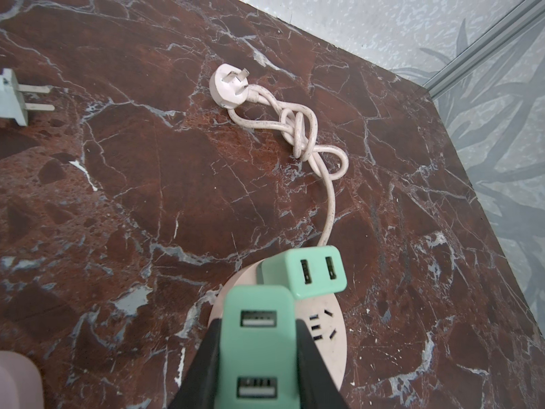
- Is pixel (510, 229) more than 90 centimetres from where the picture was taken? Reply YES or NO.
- NO
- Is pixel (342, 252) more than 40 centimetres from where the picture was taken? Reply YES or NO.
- NO
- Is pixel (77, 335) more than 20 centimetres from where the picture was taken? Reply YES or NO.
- NO
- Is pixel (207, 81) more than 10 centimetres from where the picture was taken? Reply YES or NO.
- YES
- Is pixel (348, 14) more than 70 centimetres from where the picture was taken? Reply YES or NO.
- NO
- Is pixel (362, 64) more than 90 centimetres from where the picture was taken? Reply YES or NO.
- NO
